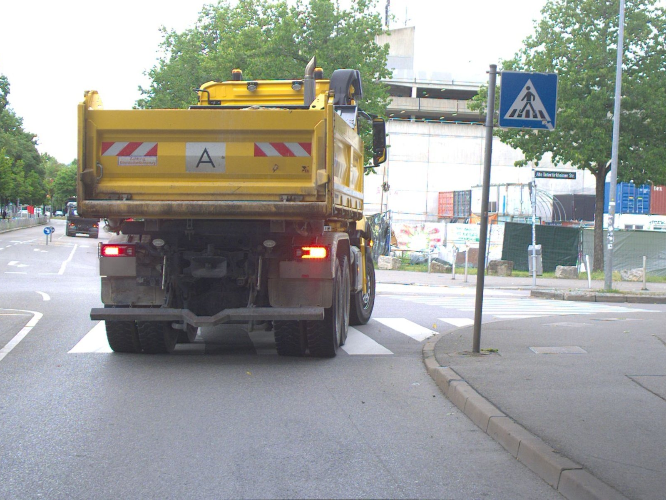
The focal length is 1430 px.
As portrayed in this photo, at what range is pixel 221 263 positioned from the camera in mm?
14167

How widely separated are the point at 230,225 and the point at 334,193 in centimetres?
128

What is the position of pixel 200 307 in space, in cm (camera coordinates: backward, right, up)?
(-1505, -140, -60)

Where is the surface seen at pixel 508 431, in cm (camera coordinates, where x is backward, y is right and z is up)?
(-940, 116, -118)

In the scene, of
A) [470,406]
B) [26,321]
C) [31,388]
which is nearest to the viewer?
[470,406]

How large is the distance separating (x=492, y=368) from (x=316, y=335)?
7.83 feet

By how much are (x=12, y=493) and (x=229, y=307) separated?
7.59m

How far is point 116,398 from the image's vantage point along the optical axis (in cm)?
1162

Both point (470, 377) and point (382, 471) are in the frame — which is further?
point (470, 377)

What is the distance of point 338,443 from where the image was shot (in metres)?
9.40

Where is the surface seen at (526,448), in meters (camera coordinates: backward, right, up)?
(-8.79, 1.19, -1.21)

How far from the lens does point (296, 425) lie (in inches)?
402

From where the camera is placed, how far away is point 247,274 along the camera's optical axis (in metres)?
14.5

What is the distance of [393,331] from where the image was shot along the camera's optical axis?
19227 millimetres

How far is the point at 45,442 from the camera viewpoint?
363 inches

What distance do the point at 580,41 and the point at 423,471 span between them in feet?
138

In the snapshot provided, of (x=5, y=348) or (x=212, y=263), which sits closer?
(x=212, y=263)

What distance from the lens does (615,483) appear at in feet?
24.5

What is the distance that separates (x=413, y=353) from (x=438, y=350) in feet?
0.93

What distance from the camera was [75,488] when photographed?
7881mm

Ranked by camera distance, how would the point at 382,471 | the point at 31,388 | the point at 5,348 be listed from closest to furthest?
the point at 382,471 < the point at 31,388 < the point at 5,348

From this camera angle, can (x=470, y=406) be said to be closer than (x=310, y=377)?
Yes

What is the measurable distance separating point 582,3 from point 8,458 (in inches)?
1575
